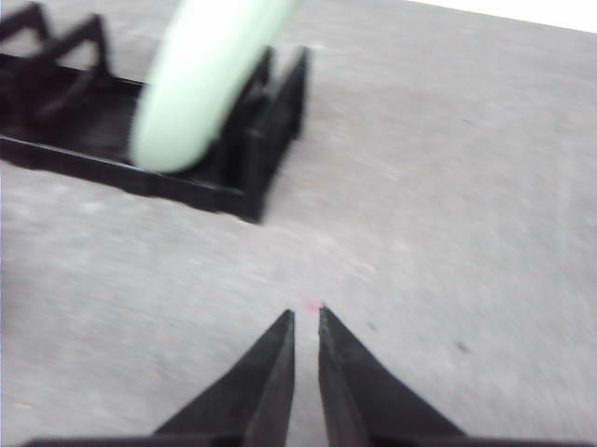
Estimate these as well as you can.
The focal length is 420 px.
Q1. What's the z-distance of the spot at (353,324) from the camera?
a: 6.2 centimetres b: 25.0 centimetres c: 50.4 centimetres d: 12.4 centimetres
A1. b

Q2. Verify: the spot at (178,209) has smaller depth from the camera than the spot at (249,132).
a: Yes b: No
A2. b

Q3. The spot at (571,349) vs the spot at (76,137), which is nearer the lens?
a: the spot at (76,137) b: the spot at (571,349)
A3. b

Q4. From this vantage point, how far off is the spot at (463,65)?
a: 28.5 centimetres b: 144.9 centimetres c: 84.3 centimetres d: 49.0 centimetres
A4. d

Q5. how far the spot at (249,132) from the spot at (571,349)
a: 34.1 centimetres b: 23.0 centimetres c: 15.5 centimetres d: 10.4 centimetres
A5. b

